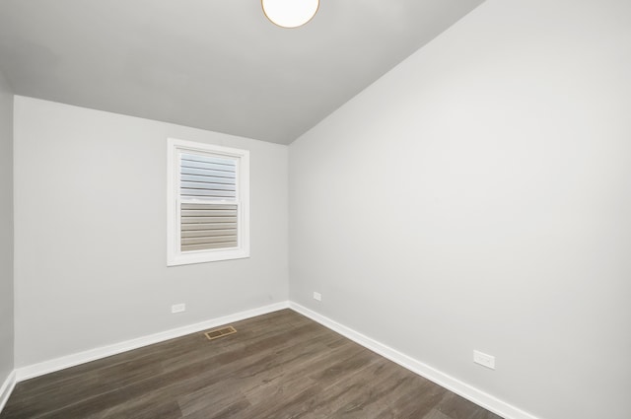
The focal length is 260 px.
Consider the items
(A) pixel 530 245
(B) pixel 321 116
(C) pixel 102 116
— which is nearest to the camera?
(A) pixel 530 245

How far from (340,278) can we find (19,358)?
2997 millimetres

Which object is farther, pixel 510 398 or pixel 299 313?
pixel 299 313

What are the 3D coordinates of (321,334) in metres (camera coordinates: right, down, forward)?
(0.08, 1.47, 3.01)

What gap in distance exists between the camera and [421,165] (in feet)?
7.61

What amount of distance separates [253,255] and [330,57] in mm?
2594

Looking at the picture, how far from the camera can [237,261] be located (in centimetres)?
346

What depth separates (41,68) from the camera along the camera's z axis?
1.99 meters

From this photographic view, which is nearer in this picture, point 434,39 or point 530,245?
point 530,245

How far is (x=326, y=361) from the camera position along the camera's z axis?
97.3 inches

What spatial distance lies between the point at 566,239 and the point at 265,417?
2.28 meters

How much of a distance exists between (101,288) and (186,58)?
233cm

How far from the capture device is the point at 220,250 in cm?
339

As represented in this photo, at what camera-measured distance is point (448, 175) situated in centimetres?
214

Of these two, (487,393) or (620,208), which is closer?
(620,208)

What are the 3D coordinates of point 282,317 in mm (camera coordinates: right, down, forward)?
(-449, 1473, 3492)

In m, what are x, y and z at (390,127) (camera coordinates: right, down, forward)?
(0.75, -0.82, 2.57)

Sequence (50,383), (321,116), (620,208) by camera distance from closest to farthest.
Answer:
(620,208), (50,383), (321,116)

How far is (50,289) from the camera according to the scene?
2.33 m

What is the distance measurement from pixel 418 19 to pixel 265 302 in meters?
3.62

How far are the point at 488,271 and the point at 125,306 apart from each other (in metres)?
3.38

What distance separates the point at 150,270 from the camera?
111 inches

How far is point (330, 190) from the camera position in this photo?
3.23 metres
